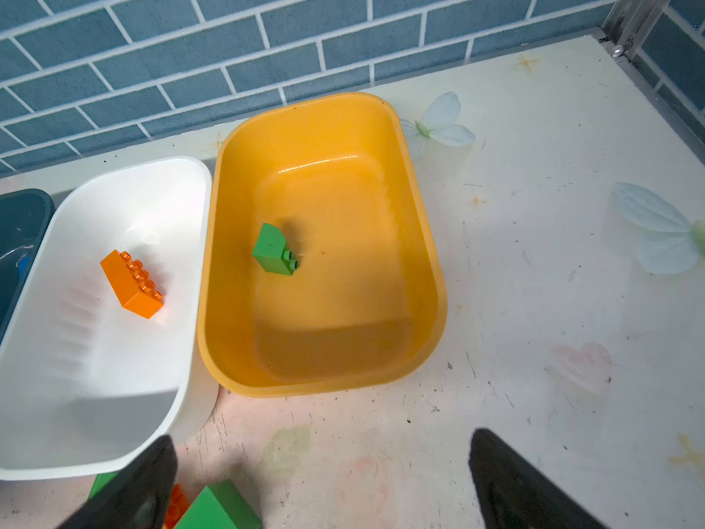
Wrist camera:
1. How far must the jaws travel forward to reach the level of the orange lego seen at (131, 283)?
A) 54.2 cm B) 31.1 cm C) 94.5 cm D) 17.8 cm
D) 17.8 cm
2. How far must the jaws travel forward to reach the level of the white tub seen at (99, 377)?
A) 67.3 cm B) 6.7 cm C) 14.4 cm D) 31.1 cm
C) 14.4 cm
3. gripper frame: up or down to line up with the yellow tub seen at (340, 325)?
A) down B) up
A) down
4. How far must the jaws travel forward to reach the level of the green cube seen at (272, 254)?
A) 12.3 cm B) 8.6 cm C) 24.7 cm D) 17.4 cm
D) 17.4 cm
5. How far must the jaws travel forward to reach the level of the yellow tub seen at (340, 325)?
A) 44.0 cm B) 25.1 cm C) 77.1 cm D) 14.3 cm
D) 14.3 cm
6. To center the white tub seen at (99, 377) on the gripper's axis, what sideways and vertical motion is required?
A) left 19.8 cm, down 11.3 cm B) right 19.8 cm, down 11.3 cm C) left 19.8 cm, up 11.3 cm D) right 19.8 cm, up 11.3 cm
A) left 19.8 cm, down 11.3 cm
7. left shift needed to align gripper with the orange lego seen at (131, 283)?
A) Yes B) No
A) Yes
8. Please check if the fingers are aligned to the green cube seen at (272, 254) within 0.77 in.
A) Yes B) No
B) No
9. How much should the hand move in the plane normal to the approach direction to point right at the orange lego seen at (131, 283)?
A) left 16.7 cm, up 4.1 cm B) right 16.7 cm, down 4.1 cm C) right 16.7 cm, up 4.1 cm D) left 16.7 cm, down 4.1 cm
D) left 16.7 cm, down 4.1 cm
